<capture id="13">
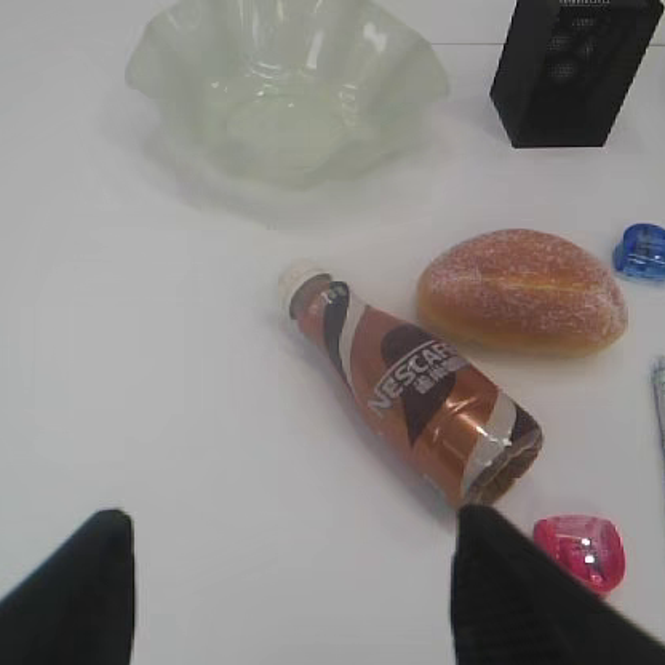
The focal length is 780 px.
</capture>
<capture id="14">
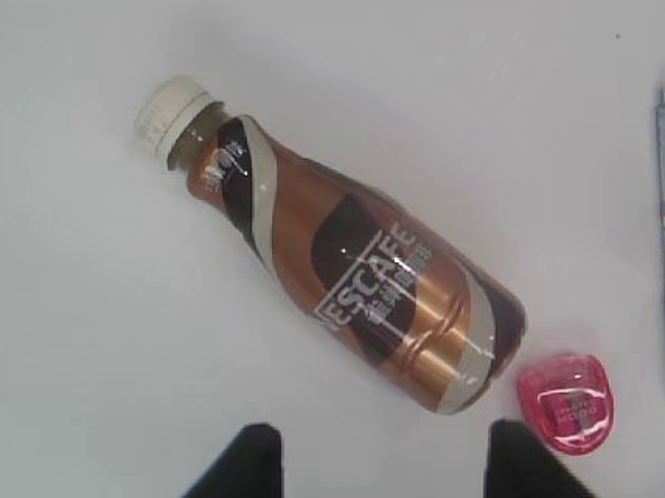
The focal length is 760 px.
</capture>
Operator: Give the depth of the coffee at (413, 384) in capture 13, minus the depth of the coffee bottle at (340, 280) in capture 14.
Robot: 10.2 cm
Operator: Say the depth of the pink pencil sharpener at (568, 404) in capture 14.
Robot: 32.6 cm
